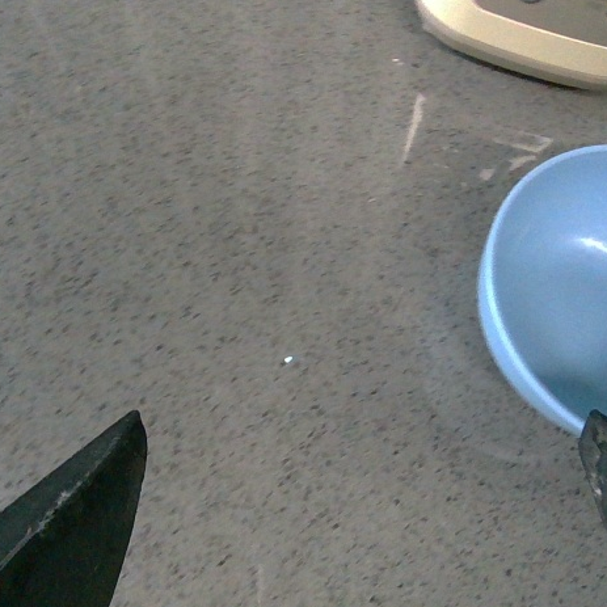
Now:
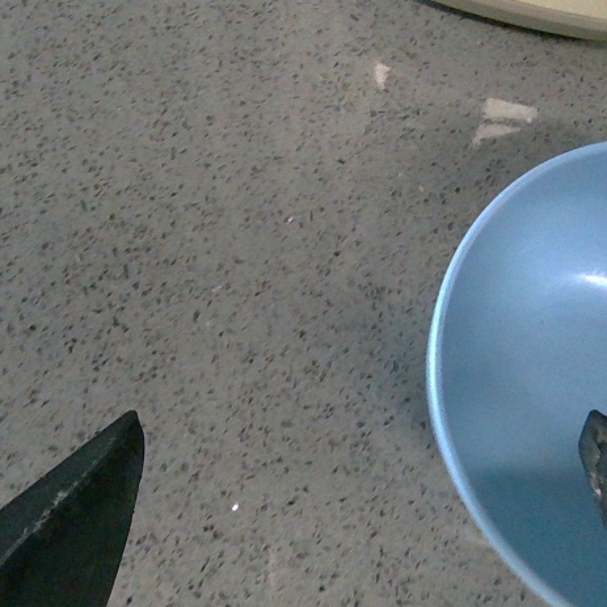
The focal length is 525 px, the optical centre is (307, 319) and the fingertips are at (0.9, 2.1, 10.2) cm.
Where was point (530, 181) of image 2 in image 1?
[543, 170]
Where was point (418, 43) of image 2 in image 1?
[461, 85]
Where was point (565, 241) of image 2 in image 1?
[566, 215]
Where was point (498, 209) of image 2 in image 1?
[522, 190]
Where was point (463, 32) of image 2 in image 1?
[493, 79]
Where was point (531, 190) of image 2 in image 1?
[544, 177]
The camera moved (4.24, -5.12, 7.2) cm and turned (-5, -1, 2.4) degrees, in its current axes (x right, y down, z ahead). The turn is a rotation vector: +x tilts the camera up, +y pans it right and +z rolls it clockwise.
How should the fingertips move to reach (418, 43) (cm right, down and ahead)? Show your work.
Same point in image 1: (461, 85)
Lens distortion: small
Corrected for the turn = (461, 85) rotated by (5, 1, -2.4) degrees = (467, 19)
Disparity in x = 467 - 418 = 49 px
Pixels from centre = 467 - 307 = 160 px
Depth = (focal length * move right - pixels from centre * move ahead) / disparity = (525 * 4.24 - 160 * 7.2) / 49 = (2226 - 1152) / 49 = 1074 / 49 = 21.9 cm
Right of the camera = (x - centre x) * depth / focal length = (418 - 307) * 21.9 / 525 = 4.6 cm
Down from the camera = (y - centre y) * depth / focal length = (43 - 319) * 21.9 / 525 = -11.5 cm
From the fingertips = (right, down, depth) - fingertips = (4.6, -11.5, 21.9) - (0.9, 2.1, 10.2) = (3.7, -13.6, 11.7) cm
Between the fingers? no
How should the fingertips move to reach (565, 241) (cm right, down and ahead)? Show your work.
Same point in image 1: (566, 215)
Lens distortion: small
Corrected for the turn = (566, 215) rotated by (5, 1, -2.4) degrees = (578, 154)
Disparity in y = 154 - 241 = -87 px
Pixels from centre = 154 - 319 = -165 px
Depth = (focal length * move down - pixels from centre * move ahead) / disparity = (525 * (-5.12) - (-165) * 7.2) / (-87) = (-2688 - (-1188)) / (-87) = -1500 / (-87) = 17.2 cm
Right of the camera = (x - centre x) * depth / focal length = (565 - 307) * 17.2 / 525 = 8.5 cm
Down from the camera = (y - centre y) * depth / focal length = (241 - 319) * 17.2 / 525 = -2.6 cm
From the fingertips = (right, down, depth) - fingertips = (8.5, -2.6, 17.2) - (0.9, 2.1, 10.2) = (7.6, -4.7, 7.0) cm
Between the fingers? no
